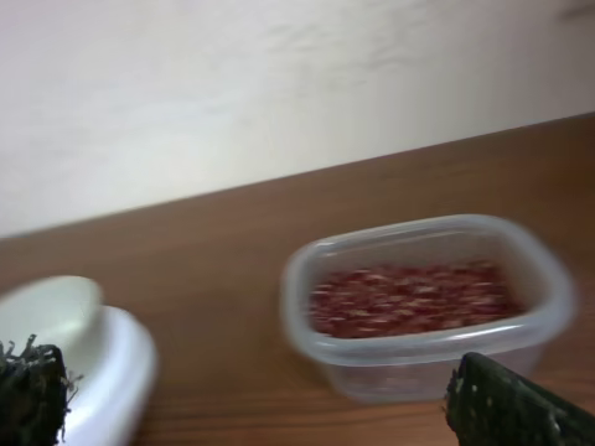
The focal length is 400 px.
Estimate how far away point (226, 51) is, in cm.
54.5
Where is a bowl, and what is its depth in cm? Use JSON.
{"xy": [387, 369], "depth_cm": 22.8}
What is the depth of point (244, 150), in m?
0.613
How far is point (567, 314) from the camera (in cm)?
20.8
